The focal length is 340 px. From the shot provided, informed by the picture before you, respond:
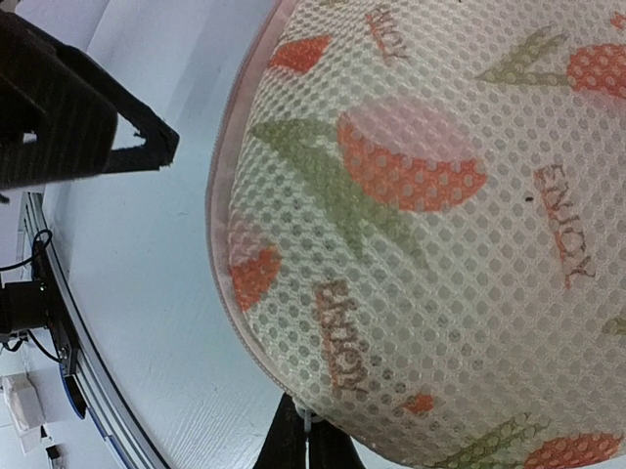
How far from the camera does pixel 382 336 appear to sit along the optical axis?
6.1cm

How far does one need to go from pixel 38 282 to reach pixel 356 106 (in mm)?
449

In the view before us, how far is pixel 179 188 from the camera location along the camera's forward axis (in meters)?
0.21

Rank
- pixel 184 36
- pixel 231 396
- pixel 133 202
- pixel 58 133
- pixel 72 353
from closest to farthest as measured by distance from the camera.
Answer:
pixel 58 133 → pixel 231 396 → pixel 184 36 → pixel 133 202 → pixel 72 353

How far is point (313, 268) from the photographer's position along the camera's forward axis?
69mm

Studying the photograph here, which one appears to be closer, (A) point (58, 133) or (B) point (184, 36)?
(A) point (58, 133)

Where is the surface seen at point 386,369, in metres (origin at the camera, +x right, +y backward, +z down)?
(0.016, -0.060, 0.026)

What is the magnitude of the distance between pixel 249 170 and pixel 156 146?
0.08 meters

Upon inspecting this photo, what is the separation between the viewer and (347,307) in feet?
0.21

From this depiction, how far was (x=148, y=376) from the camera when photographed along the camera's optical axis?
0.782ft

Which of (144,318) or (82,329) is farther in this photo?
(82,329)

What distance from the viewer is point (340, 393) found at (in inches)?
2.53

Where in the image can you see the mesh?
[421,224]

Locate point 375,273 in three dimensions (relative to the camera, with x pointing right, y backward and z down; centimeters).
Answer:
(1.3, -6.3, 0.7)

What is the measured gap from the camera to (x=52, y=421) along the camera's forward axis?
46.6cm

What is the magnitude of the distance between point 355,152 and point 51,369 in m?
0.60

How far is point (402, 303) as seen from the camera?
6.0 cm
